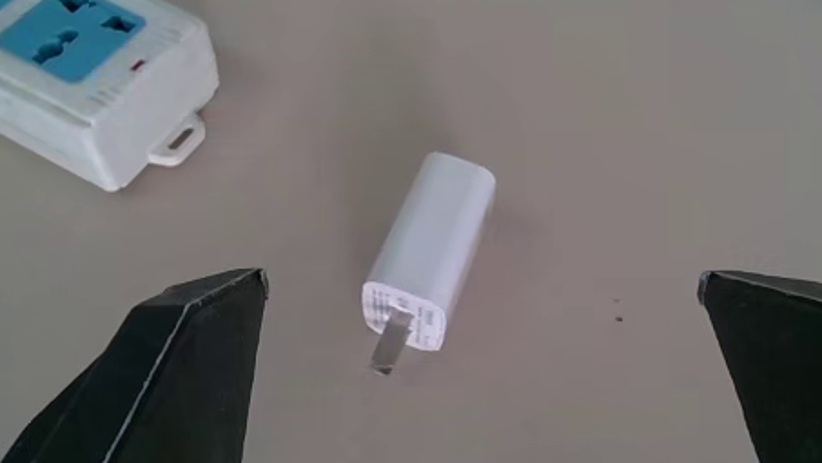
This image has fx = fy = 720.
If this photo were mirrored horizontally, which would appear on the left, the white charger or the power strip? the white charger
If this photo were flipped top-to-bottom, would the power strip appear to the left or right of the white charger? left
